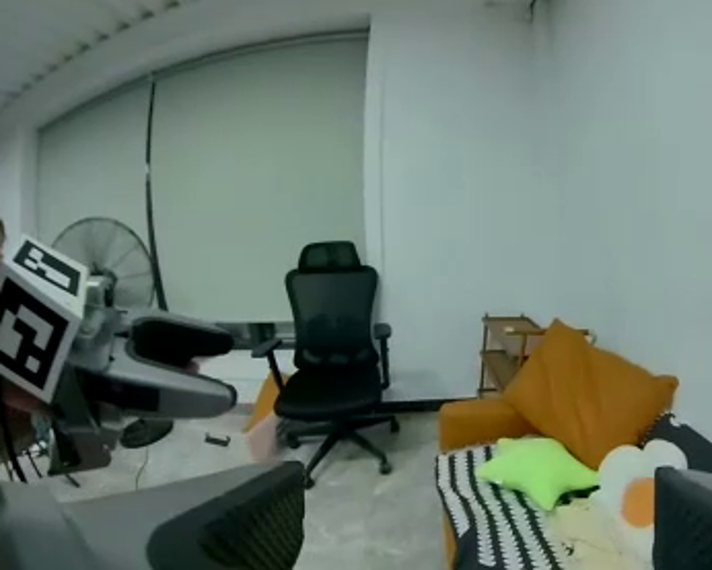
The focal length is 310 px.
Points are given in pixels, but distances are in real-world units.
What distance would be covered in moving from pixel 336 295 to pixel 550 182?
153.3cm

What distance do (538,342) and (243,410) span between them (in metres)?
2.043

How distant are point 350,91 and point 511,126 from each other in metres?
1.123

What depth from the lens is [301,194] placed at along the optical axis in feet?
7.312

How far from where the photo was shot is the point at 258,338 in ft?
8.259

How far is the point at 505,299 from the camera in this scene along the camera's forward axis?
6.297 feet

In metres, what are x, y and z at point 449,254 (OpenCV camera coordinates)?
(0.591, -0.207, 1.953)

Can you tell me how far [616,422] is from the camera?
2.205ft

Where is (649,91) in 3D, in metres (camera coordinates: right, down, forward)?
(0.975, -0.761, 0.703)

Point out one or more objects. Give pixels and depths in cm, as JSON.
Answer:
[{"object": "shorts", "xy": [597, 554], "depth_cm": 45.2}]

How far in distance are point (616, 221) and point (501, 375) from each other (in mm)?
1084

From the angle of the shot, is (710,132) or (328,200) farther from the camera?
(328,200)

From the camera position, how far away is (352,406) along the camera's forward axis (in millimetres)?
1508

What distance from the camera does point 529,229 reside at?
1.815 m

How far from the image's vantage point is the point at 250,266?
2.362 m

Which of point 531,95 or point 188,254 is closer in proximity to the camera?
point 531,95

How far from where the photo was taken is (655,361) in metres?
0.707

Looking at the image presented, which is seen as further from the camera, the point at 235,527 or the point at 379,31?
the point at 379,31
